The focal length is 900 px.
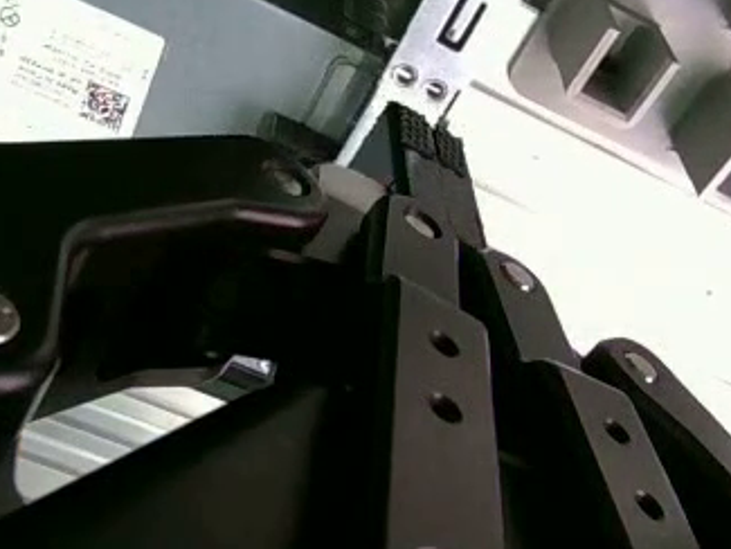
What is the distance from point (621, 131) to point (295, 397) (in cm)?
31.8

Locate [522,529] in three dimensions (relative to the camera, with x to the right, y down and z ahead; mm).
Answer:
(16, 27, 93)

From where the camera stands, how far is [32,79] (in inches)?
8.11

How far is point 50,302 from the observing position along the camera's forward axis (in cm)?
8.0

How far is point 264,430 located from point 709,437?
66mm

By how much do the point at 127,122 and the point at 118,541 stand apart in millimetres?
160

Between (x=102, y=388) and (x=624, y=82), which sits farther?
(x=624, y=82)

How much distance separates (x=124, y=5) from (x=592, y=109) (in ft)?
0.622

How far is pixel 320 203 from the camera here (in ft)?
0.393

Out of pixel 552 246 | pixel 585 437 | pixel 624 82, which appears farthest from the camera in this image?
pixel 552 246

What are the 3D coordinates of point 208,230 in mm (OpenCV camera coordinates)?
(-19, -5, 105)

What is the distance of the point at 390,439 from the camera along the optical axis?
0.080m

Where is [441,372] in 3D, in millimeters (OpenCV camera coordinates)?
(8, 10, 95)

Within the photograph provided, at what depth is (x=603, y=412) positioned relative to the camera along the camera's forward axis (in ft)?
0.350

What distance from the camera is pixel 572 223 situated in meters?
0.410

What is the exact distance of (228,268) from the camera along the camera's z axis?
11.3 centimetres

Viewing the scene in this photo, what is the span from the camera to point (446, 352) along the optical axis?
0.337 feet

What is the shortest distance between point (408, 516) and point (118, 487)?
0.024 meters

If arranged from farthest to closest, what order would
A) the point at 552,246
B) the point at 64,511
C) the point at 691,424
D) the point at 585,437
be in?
the point at 552,246 → the point at 691,424 → the point at 585,437 → the point at 64,511

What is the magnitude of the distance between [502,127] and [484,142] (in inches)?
0.40

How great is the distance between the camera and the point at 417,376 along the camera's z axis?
91mm

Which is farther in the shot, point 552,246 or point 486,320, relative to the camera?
point 552,246

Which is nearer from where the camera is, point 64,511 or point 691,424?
point 64,511
